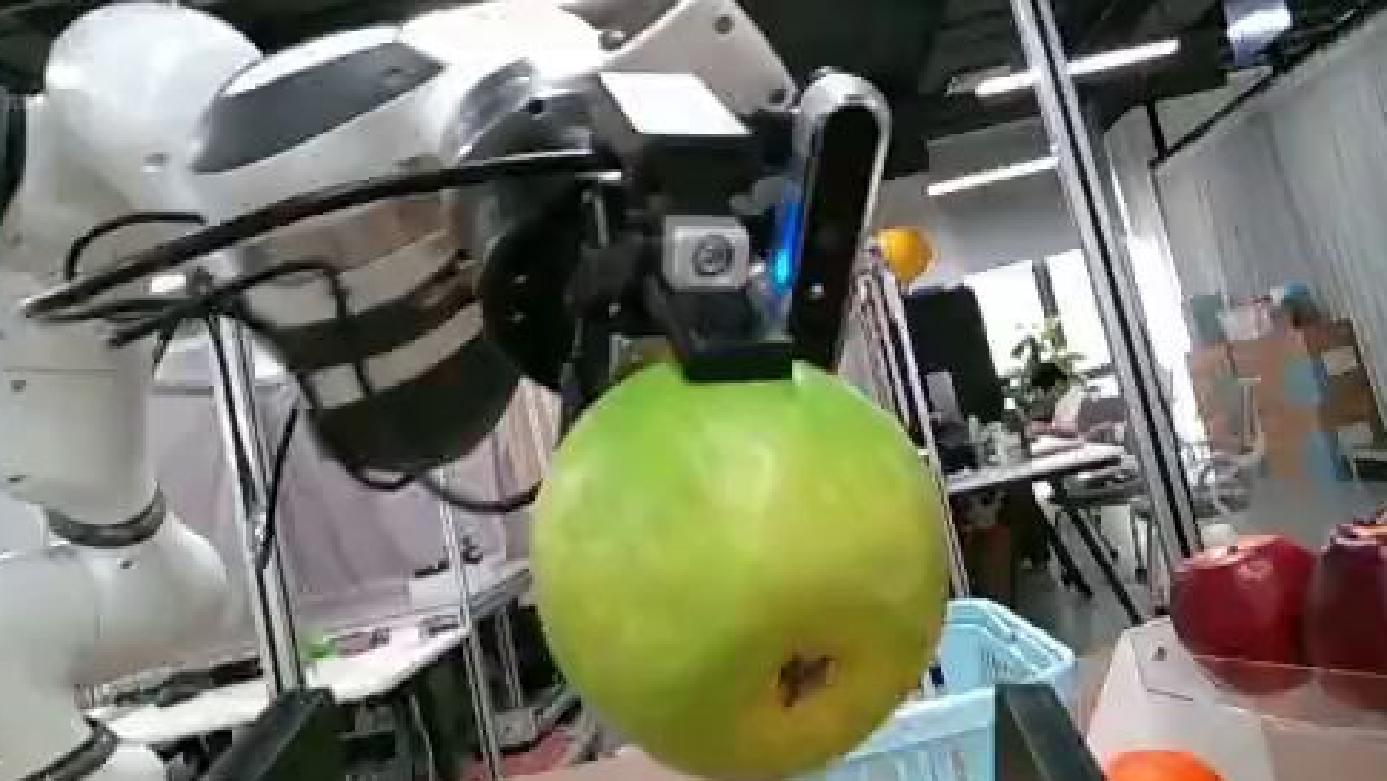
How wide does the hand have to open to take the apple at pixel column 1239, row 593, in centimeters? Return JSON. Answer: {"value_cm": 6.4}
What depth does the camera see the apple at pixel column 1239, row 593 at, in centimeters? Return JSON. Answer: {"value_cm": 54.9}
